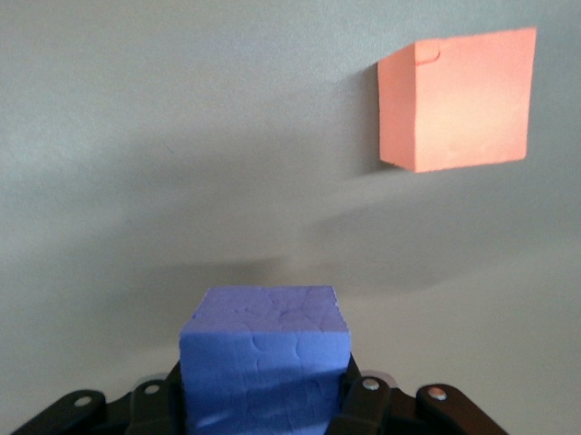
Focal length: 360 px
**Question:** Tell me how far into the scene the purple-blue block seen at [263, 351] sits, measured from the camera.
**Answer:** 12 cm

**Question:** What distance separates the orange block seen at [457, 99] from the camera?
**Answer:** 17 cm

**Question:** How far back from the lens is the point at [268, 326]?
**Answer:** 12 cm

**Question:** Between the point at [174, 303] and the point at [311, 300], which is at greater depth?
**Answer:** the point at [174, 303]

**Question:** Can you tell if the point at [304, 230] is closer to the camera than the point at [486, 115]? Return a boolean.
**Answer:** false

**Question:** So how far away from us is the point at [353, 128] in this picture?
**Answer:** 23 cm

